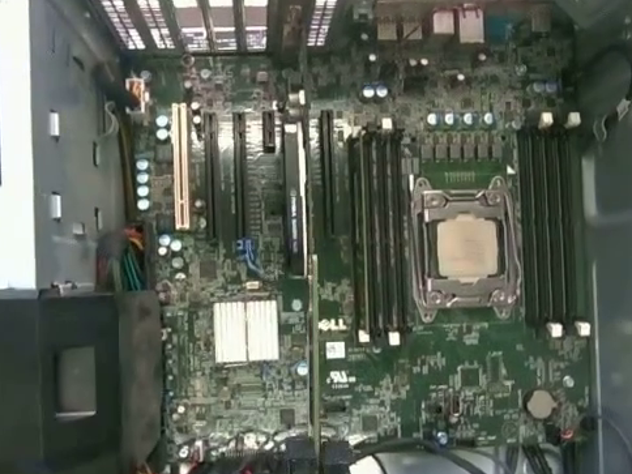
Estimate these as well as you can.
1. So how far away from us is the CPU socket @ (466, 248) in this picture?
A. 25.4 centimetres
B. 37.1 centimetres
B
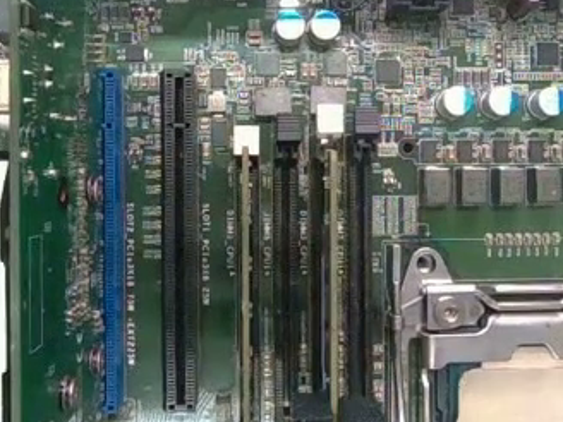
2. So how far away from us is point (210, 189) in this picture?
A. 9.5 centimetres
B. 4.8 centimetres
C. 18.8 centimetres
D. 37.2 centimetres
C
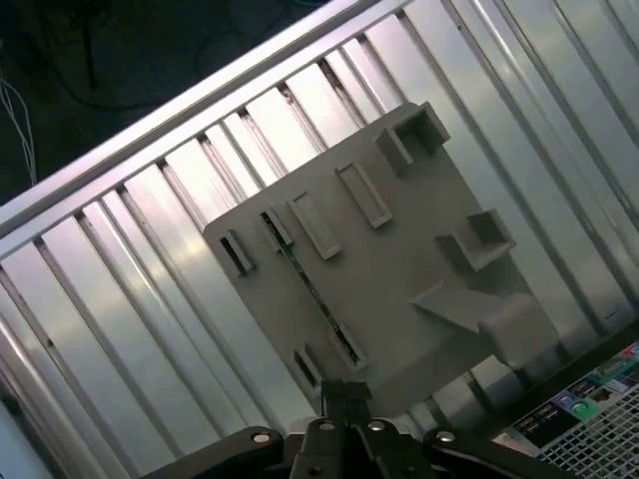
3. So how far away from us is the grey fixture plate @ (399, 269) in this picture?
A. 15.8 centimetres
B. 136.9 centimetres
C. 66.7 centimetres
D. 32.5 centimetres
D
